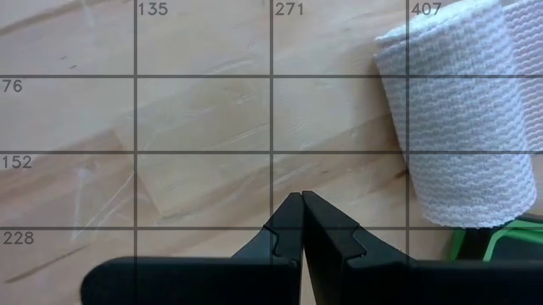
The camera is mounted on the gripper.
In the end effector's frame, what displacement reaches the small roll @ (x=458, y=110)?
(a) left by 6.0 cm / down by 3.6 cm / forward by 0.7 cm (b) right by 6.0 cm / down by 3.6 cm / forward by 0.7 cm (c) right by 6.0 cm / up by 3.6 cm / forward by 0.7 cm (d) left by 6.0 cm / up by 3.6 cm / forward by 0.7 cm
c
